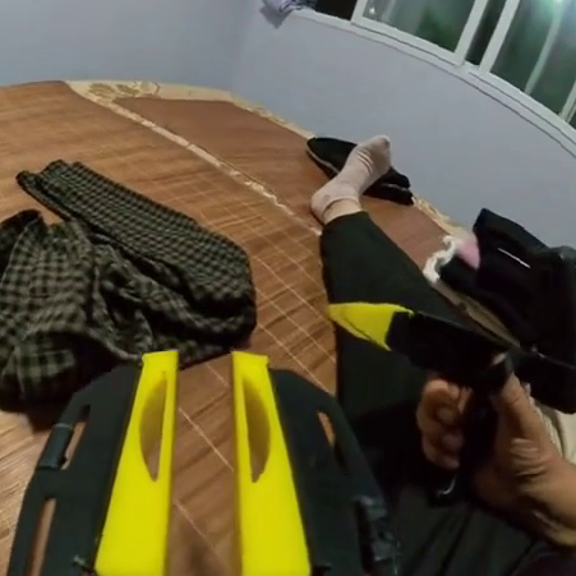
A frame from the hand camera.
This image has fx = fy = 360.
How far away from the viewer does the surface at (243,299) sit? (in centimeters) Around 53.0 centimeters
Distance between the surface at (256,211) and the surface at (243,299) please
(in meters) Around 0.450 meters
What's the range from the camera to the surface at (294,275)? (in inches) Around 30.3 inches
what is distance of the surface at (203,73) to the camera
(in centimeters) Around 272.8 centimeters
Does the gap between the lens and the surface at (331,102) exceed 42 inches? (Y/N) Y
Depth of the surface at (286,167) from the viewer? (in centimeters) Around 129.4 centimeters
